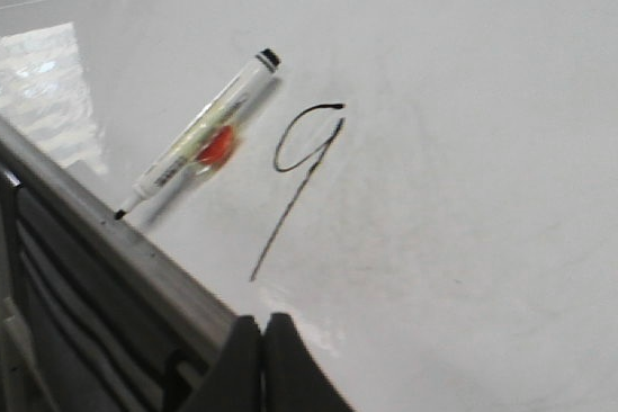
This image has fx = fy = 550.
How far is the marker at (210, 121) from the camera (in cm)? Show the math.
Physical size: about 14.0 cm
Edge pixels: (115, 217), (276, 55)
Size in the image = sqrt((276 - 115)^2 + (217 - 55)^2) = 228 px
Depth = focal length * physical size / size in the image = 550 * 14.0 / 228 = 33.8 cm
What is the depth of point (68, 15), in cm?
57.8
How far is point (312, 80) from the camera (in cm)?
33.1
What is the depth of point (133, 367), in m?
0.457
